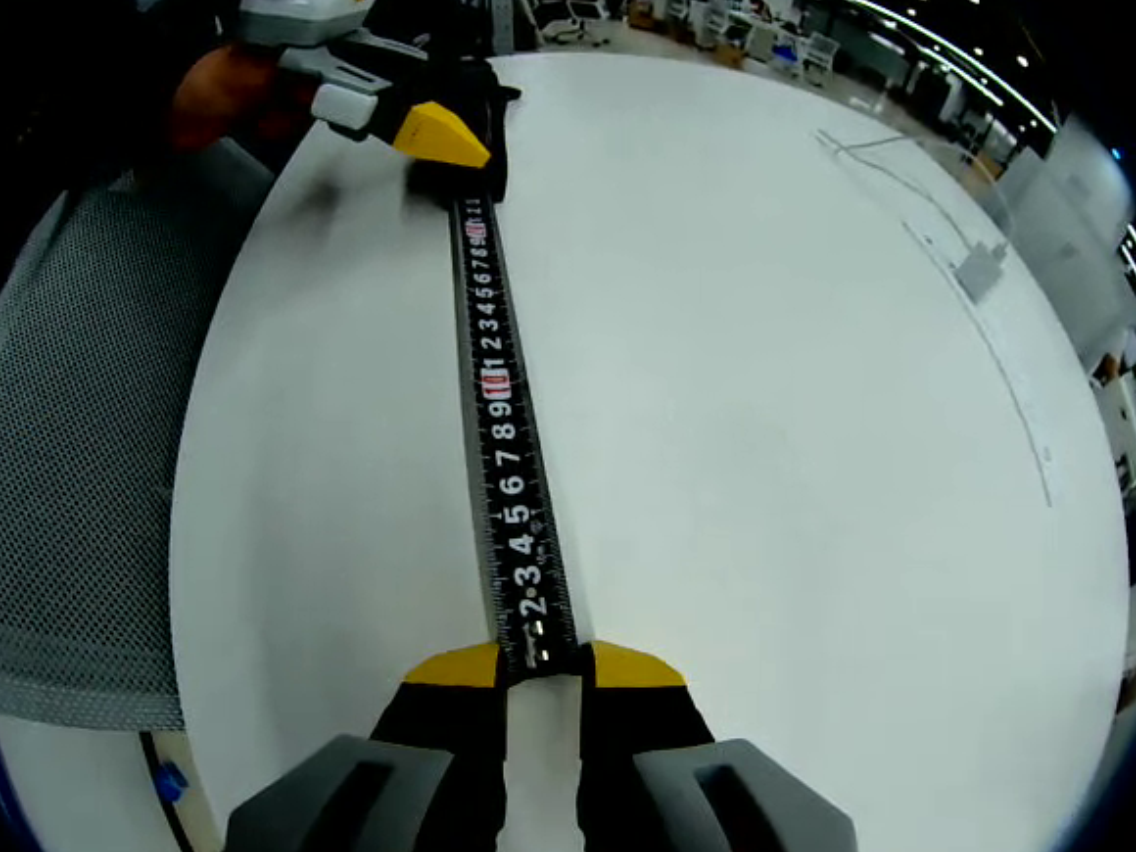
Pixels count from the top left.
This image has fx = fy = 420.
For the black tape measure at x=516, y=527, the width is 2.4 cm.
